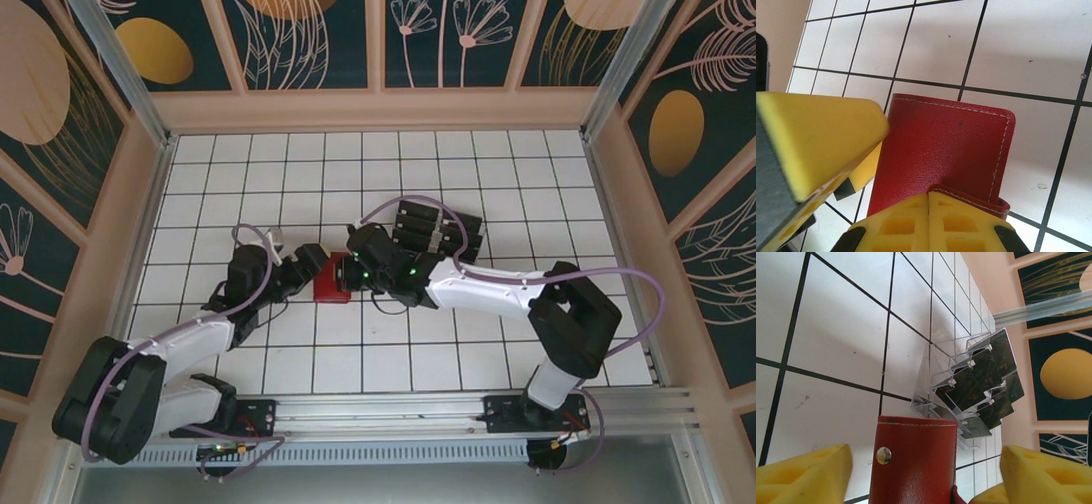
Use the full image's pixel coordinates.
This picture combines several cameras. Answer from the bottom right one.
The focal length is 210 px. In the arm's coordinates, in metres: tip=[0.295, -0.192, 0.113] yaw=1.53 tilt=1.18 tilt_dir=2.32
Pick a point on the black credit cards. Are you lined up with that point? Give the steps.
Black credit cards: at (987, 370)
Where the gripper would land if lowered vertically: (798, 446)
Gap right in the image ~ 0.192 m
Gap up in the image ~ 0.093 m
Image right, in the arm's axes = (cos(yaw), sin(yaw)) = (cos(1.53), sin(1.53)) = (0.041, 0.999)
Image up, in the arm's axes = (-sin(yaw), cos(yaw)) = (-0.999, 0.041)
Move = gap right * image right + gap up * image up = 0.192 * (0.041, 0.999) + 0.093 * (-0.999, 0.041) = (-0.085, 0.196) m
Target = tip + move = (0.295, -0.192) + (-0.085, 0.196) = (0.210, 0.004) m
Distance to move = sqrt((-0.085)**2 + 0.196**2) = 0.214 m
Lined up (within 0.02 m)? 0.214 >= 0.02, so no
